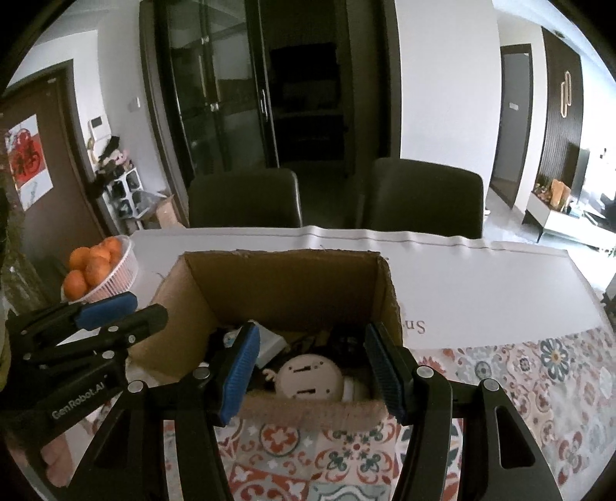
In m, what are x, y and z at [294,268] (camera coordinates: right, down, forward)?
(-0.018, 0.003, 0.249)

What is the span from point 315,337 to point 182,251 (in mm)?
419

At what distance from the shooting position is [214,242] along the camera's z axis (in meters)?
0.549

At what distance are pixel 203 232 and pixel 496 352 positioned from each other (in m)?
0.700

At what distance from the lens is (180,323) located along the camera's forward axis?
244mm

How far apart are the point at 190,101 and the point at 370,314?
166.8 centimetres

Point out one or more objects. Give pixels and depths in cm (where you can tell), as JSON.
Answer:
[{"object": "white sheet", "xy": [481, 285], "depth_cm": 36.8}, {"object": "cardboard box", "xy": [292, 285], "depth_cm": 26.7}, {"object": "patterned tablecloth", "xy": [519, 370]}]

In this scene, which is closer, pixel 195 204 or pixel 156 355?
pixel 156 355

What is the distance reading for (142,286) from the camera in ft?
1.462

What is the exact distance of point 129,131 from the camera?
1167 mm

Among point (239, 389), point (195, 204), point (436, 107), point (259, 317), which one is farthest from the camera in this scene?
point (436, 107)

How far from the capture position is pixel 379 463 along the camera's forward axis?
19.0cm

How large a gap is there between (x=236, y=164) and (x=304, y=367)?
59.90 inches

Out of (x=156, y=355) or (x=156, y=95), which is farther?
(x=156, y=95)

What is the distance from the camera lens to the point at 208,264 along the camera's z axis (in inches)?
10.30

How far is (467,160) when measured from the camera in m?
1.032

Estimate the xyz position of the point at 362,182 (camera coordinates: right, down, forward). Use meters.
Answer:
(0.343, -0.558, 1.499)

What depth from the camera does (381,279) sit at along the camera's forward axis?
228mm
